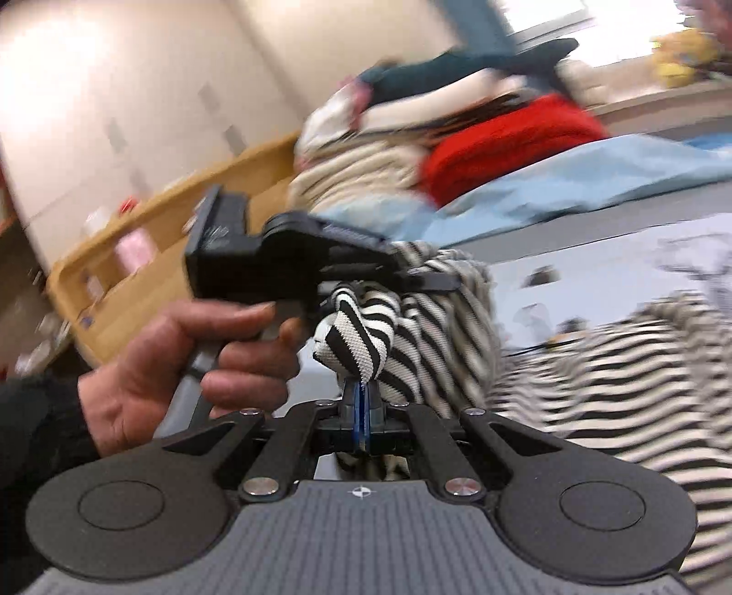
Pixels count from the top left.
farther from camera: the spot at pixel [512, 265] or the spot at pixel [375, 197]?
For the spot at pixel [512, 265] versus the spot at pixel [375, 197], the deeper object is the spot at pixel [375, 197].
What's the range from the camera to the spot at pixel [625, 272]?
The estimated depth of the spot at pixel [625, 272] from the camera is 410 mm.
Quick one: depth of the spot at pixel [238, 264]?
In this image, the depth of the spot at pixel [238, 264] is roughly 162 mm.
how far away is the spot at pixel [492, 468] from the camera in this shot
From the look of it, the spot at pixel [492, 468] is 66 mm from the camera.
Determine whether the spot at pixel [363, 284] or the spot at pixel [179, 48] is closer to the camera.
In the comparison between the spot at pixel [363, 284] and the spot at pixel [179, 48], the closer to the camera is the spot at pixel [363, 284].
